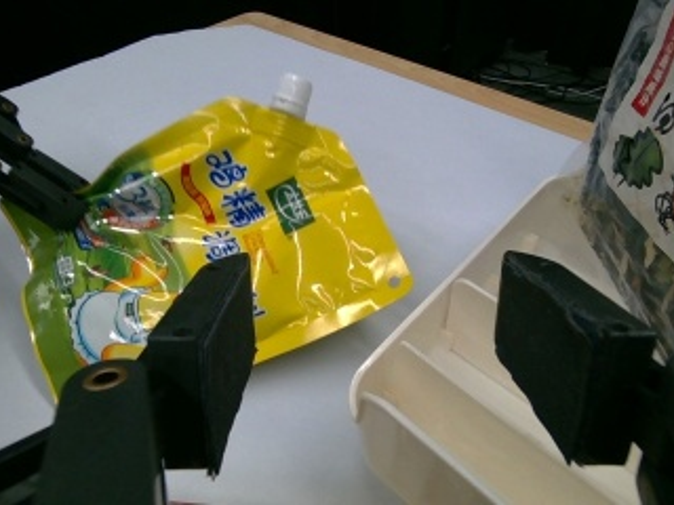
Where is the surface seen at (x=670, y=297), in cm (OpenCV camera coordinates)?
(14.2, 1.9, 19.4)

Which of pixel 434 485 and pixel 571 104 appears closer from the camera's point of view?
pixel 434 485

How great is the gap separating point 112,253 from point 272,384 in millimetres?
115

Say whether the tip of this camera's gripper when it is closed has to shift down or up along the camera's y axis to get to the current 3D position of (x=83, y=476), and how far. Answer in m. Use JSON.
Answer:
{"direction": "down", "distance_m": 0.018}

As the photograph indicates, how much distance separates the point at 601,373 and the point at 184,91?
0.509m

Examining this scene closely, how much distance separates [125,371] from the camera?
2.59 inches

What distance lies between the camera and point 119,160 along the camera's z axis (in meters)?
0.254

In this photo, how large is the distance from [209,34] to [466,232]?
0.465 metres

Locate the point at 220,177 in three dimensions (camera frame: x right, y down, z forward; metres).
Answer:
(-0.065, -0.041, 0.254)

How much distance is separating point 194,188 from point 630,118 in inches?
8.80

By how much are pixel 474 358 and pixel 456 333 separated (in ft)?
0.056

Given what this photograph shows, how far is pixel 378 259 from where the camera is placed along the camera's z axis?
24.8 centimetres

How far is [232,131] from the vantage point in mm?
250

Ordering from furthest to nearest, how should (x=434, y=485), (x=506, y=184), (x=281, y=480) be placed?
(x=506, y=184) > (x=281, y=480) > (x=434, y=485)

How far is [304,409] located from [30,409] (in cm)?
15.0

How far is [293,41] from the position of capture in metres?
0.585

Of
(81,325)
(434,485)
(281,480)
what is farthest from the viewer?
(81,325)

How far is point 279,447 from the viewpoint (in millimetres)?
232

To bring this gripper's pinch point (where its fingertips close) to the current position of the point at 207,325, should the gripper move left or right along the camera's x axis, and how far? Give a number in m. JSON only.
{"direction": "left", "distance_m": 0.029}

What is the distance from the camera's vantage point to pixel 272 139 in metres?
0.252

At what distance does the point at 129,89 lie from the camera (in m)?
0.501

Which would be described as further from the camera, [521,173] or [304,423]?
[521,173]

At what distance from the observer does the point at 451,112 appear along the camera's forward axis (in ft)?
1.482

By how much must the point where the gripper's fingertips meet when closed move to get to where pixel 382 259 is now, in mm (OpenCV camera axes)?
(16, -3, 136)

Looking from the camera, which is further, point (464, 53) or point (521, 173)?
point (464, 53)

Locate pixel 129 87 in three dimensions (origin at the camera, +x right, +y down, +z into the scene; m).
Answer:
(-0.229, -0.183, 0.503)

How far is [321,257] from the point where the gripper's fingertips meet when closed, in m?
0.138
